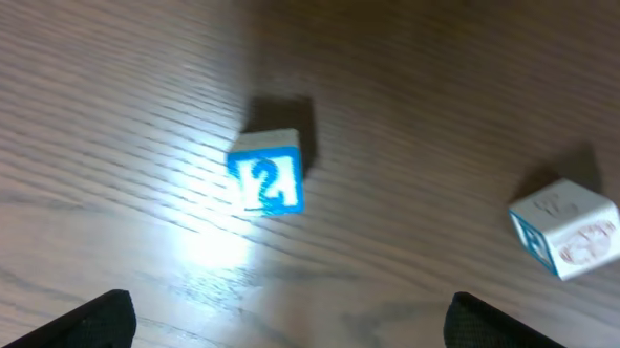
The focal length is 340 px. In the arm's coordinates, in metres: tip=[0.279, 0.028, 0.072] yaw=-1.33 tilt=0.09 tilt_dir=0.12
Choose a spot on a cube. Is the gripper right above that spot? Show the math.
Cube: pixel (564, 219)
Where the gripper would land: (283, 220)
Error right in the image ≈ 0.126 m
Error up in the image ≈ 0.001 m
Image right, in the arm's axes = (cos(yaw), sin(yaw)) = (cos(-1.33), sin(-1.33)) = (0.238, -0.971)
Image up, in the arm's axes = (-sin(yaw), cos(yaw)) = (0.971, 0.238)
Move = error right × image right + error up × image up = 0.126 × (0.238, -0.971) + 0.001 × (0.971, 0.238) = (0.031, -0.122) m
Goal = tip + move = (0.279, 0.028) + (0.031, -0.122) = (0.310, -0.094) m
Distance to move = √(0.031² + (-0.122)²) = 0.126 m
Lined up (within 0.02 m)? 0.126 ≥ 0.02, so no
